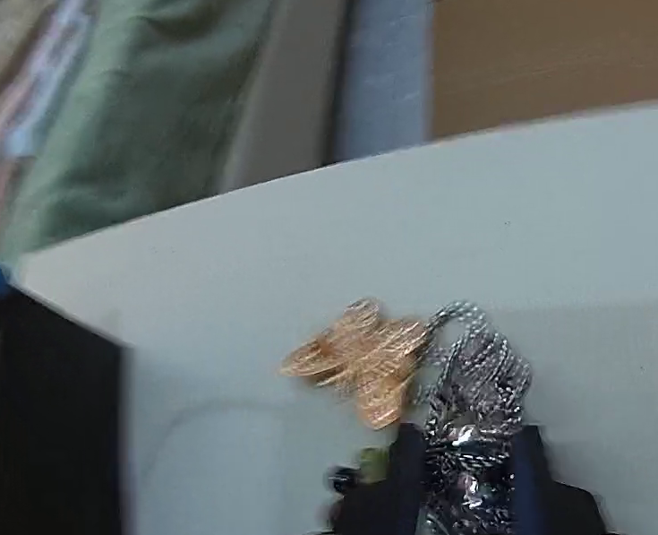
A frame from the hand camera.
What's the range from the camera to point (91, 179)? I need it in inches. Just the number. 14.0
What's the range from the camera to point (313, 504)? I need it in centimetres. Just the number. 13.8
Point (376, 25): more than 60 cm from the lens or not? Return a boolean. True
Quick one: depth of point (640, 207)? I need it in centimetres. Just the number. 12.9
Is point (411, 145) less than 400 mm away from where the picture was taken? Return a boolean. False
